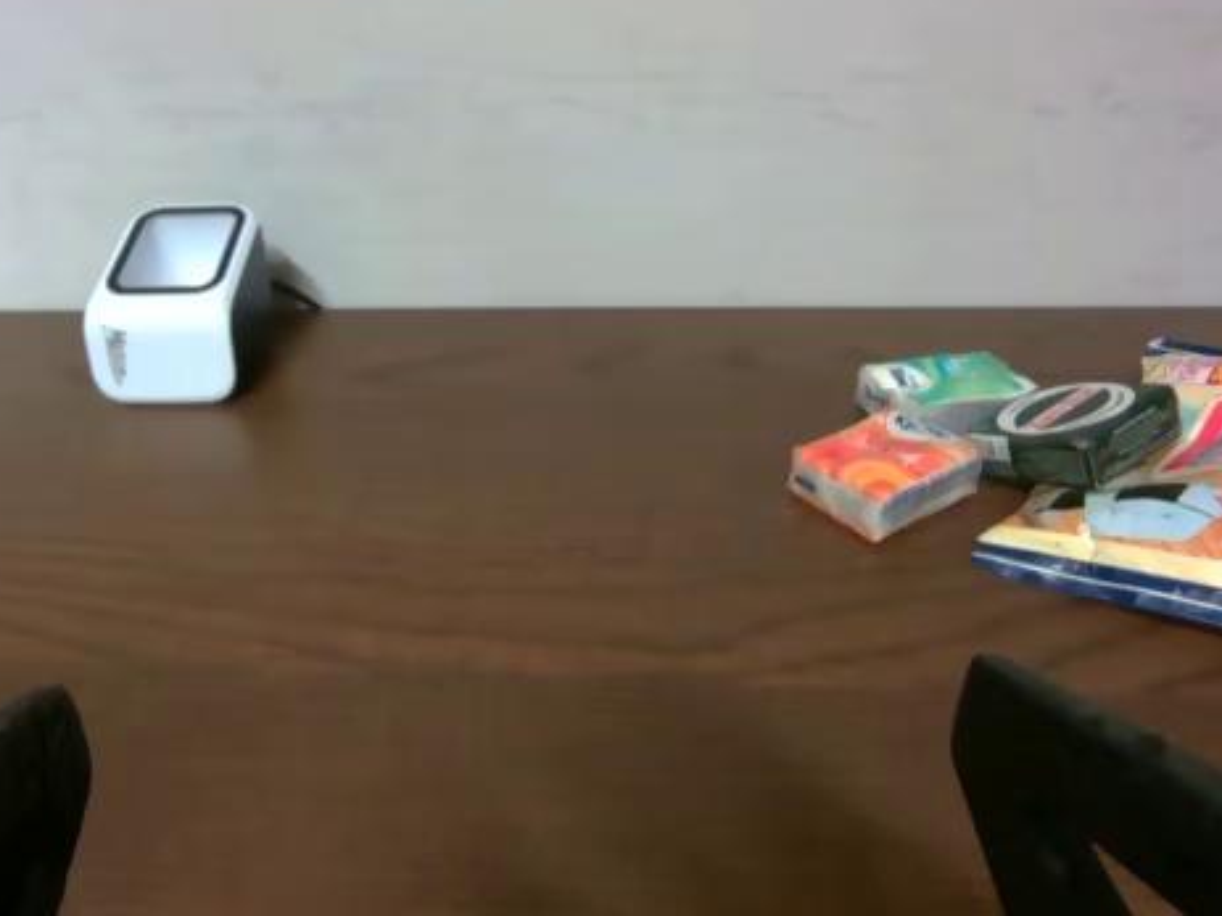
Imagine someone sliding the orange packet @ column 885, row 471 over to the tin @ column 1086, row 431. Right or left, in the image?
Right
Would the orange packet @ column 885, row 471 turn out narrow enough for fingers spreading to 20 centimetres? Write 1 for yes and 0 for no.
1
